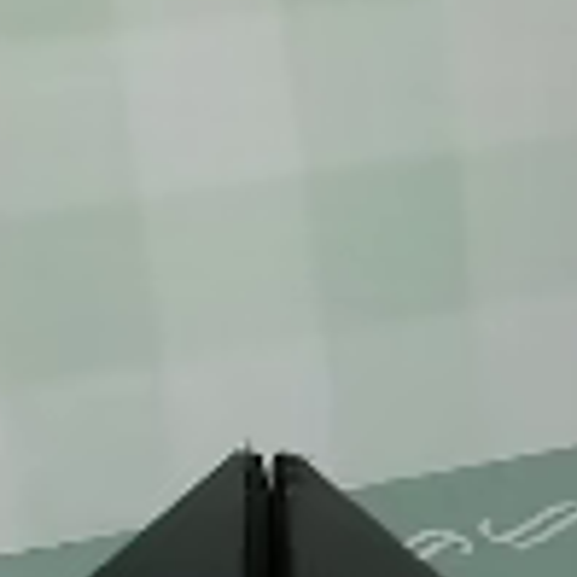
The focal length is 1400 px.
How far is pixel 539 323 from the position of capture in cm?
35.0

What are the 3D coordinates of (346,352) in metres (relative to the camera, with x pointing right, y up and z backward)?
(0.014, -0.016, -0.341)

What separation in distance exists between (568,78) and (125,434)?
0.455 feet

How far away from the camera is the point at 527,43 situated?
34.3 centimetres

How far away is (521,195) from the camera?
0.346 meters

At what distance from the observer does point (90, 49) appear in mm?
322

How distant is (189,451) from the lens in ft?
1.099

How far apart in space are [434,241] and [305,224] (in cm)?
3.2

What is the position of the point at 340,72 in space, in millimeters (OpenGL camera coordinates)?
(13, 51, -334)

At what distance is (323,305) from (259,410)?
1.17 inches

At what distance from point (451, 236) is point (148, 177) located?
75 mm

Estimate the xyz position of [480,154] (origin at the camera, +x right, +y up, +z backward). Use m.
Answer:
(0.047, 0.033, -0.343)

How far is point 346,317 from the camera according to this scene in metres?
0.340

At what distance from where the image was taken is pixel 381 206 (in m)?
0.339

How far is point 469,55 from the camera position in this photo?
34.0 cm

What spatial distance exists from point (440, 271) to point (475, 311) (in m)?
0.014

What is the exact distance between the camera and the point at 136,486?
333 millimetres
